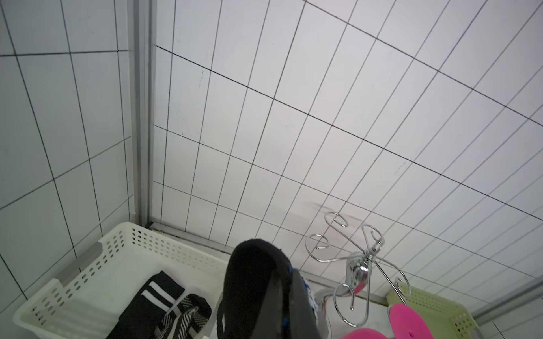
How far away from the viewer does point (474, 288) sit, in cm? 64.8
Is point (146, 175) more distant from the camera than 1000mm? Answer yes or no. no
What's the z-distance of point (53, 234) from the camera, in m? 0.349
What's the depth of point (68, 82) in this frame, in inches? 11.1
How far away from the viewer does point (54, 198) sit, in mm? 324
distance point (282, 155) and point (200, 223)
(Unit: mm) 351
